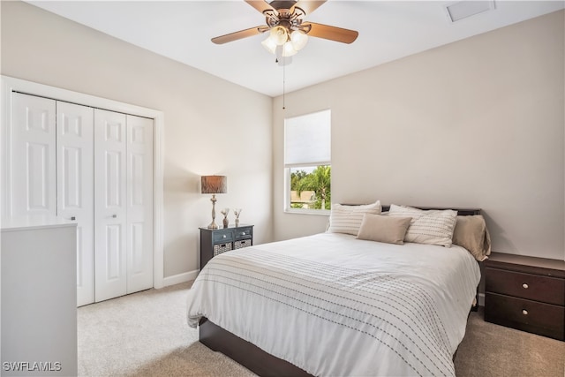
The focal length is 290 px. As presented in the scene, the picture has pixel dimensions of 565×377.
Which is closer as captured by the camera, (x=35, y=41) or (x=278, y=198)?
(x=35, y=41)

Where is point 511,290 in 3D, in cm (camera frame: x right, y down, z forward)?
(197, 87, 249)

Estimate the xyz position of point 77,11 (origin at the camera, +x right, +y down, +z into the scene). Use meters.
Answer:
(-1.90, -1.65, 2.69)

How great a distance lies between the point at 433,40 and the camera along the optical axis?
3.17 meters

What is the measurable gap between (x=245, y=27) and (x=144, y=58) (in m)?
1.34

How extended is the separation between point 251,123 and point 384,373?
4.07m

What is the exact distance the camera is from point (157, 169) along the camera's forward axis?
3.51m

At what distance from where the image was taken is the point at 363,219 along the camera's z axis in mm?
3186

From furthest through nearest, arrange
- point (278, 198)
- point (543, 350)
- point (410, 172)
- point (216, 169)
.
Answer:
point (278, 198) > point (216, 169) > point (410, 172) > point (543, 350)

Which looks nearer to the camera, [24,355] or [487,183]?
[24,355]

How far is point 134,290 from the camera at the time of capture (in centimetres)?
337

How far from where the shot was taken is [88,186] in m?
3.00

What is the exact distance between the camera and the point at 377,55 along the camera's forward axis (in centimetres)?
351

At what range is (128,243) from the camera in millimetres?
3336

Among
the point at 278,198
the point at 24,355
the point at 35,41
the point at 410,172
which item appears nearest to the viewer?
the point at 24,355

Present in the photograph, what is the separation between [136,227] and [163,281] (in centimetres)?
75

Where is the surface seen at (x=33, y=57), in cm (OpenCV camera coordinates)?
(-227, -119, 264)

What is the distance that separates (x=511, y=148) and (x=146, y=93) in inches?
157

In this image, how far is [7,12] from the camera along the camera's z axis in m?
2.50

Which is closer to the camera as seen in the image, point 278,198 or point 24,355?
point 24,355

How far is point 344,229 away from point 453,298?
1617mm

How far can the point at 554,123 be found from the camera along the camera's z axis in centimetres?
268

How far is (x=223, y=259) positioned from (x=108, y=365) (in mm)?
1019
